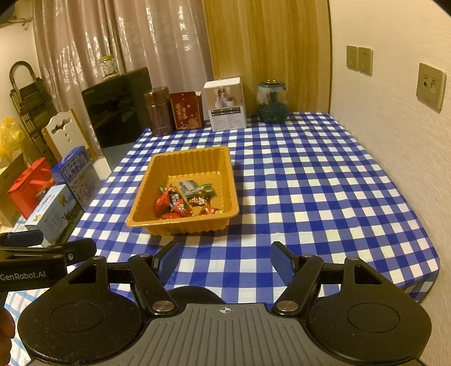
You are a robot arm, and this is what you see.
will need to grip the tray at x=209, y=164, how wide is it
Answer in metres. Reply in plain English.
The estimated width of the tray at x=209, y=164 is 0.213 metres.
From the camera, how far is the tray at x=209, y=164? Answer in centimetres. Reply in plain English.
The range from the camera to the tray at x=209, y=164 is 57.7 centimetres.
